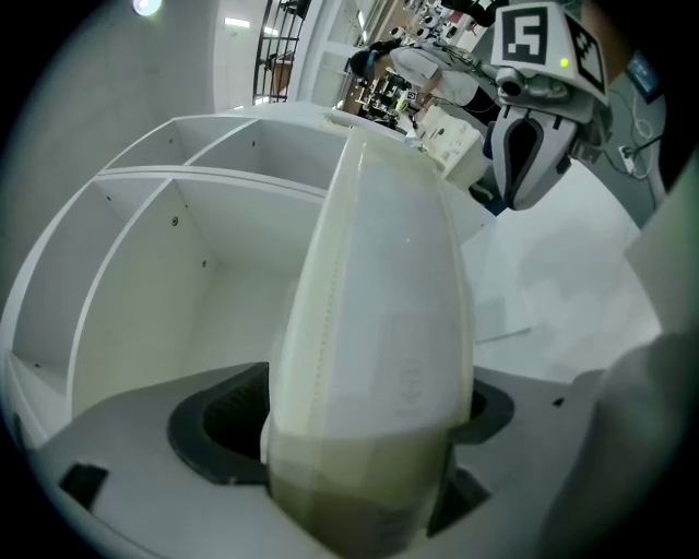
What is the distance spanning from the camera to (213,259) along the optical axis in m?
0.31

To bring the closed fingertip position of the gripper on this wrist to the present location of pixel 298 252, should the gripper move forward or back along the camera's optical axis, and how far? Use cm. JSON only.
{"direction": "forward", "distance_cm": 18.3}

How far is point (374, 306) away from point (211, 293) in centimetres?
40.3

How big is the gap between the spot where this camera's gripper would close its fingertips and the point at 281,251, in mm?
250

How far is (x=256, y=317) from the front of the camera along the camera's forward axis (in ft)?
1.05

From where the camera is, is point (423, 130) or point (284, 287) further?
point (423, 130)

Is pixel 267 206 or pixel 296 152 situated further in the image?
pixel 296 152

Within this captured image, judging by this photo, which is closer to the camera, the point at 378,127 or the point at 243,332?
the point at 243,332

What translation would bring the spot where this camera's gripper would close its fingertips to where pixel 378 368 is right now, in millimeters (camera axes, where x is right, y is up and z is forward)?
(3, 14, -46)

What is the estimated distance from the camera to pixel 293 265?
0.33 m

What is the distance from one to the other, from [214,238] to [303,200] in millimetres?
212

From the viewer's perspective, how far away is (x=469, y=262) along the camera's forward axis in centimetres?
53.7

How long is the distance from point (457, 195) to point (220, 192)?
58.9cm

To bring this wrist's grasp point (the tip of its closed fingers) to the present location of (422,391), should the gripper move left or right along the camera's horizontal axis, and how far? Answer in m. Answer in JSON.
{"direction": "right", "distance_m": 0.024}

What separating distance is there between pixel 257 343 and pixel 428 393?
0.34 m

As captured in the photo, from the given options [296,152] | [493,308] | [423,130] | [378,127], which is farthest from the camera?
[378,127]

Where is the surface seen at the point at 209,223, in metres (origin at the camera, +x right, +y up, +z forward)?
(-0.247, 0.093, 0.223)

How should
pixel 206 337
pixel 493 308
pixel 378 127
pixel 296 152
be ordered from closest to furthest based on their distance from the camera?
pixel 206 337, pixel 296 152, pixel 493 308, pixel 378 127

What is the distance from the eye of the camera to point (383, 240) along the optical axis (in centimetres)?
8.9

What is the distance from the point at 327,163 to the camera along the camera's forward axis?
393mm

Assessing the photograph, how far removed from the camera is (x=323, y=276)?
0.07 m

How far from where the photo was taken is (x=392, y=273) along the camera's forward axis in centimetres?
8.2

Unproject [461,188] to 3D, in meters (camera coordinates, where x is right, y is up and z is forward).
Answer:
(0.679, 0.551, 0.836)

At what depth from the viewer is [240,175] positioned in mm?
178

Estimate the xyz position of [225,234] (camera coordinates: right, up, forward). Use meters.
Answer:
(-0.229, 0.077, 0.249)

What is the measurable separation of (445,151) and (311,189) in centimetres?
101.7

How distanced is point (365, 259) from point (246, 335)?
13.30 inches
